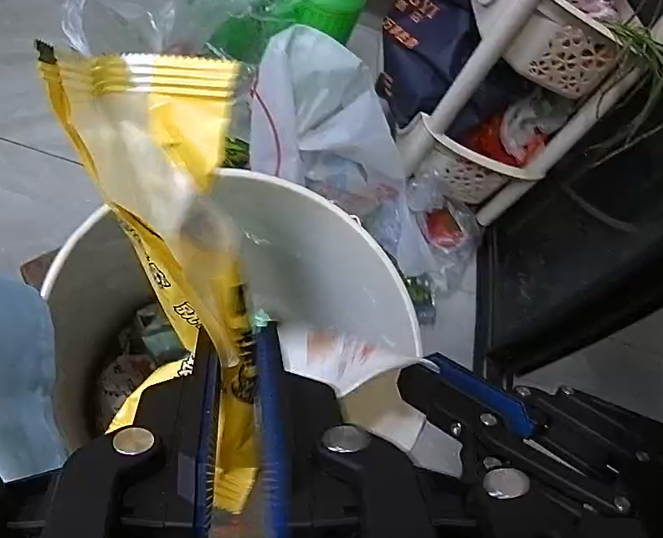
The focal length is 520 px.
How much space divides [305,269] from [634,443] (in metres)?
0.226

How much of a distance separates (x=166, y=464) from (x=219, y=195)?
0.731ft

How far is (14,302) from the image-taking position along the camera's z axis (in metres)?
0.173

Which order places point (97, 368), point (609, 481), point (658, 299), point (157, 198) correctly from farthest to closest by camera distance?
point (658, 299) → point (97, 368) → point (609, 481) → point (157, 198)

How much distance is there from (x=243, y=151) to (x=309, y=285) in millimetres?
494

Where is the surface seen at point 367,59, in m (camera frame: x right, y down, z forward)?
(0.091, -0.462, 1.084)

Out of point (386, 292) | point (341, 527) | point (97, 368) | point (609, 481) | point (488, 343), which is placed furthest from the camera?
point (488, 343)

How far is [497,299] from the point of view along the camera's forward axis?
0.878m

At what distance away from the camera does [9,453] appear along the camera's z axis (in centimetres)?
11.3

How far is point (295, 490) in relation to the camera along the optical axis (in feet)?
0.240

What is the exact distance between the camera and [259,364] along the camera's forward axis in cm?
10.4

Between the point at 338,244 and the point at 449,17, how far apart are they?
22.89 inches

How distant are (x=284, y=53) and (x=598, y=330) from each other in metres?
0.592

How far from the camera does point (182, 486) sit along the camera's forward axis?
7.1cm

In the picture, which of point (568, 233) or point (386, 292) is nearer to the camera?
point (386, 292)

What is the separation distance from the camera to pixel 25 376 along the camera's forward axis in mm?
158

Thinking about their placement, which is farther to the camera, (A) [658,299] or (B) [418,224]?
(B) [418,224]

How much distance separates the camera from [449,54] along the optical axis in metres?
0.719

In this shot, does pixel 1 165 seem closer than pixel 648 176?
No

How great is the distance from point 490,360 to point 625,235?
0.318 metres

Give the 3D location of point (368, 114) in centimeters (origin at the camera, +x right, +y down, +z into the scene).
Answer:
(5.7, -21.9, 71.2)

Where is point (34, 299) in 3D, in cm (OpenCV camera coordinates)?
(-12.6, 1.5, 19.4)

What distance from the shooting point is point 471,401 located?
7.83 inches
